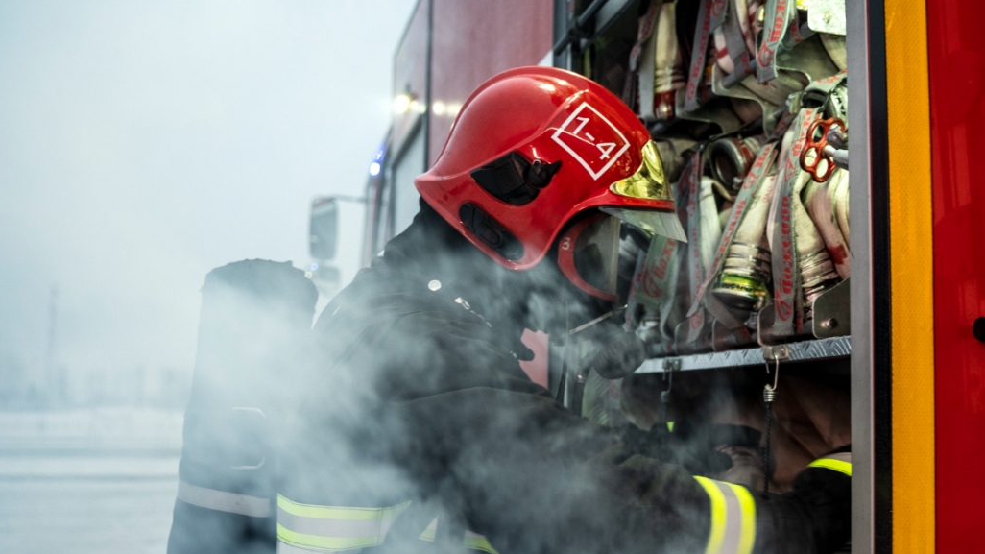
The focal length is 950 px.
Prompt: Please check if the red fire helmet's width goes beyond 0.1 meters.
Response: Yes

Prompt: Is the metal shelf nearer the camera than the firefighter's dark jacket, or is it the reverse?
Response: firefighter's dark jacket

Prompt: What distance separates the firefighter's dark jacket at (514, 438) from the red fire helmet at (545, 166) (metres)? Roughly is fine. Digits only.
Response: 0.4

